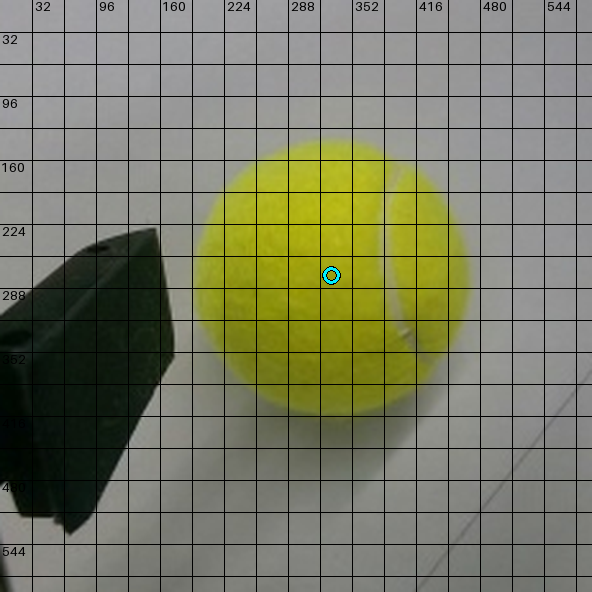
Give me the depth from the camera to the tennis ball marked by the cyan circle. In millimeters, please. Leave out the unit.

108

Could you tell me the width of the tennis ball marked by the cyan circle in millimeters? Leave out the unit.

61

